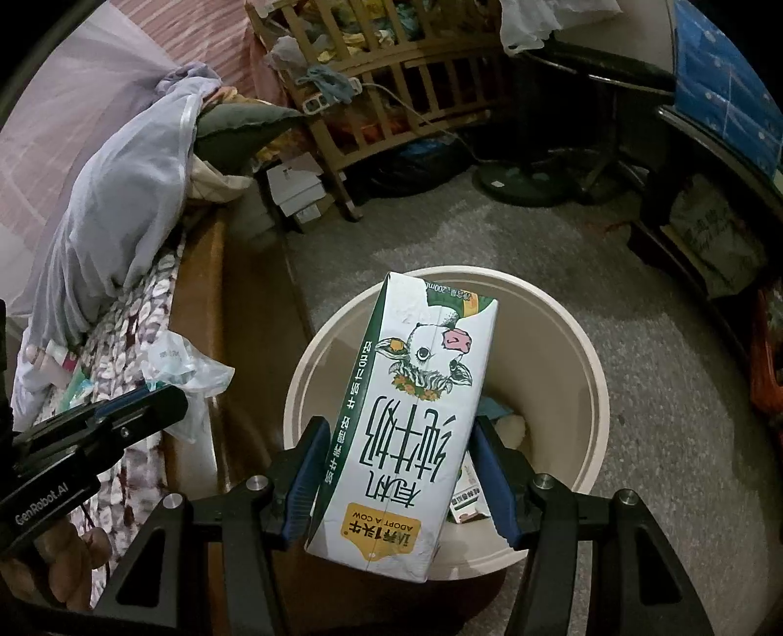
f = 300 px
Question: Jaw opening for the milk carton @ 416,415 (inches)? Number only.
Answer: 1.9

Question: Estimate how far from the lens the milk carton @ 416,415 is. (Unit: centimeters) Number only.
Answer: 10.1

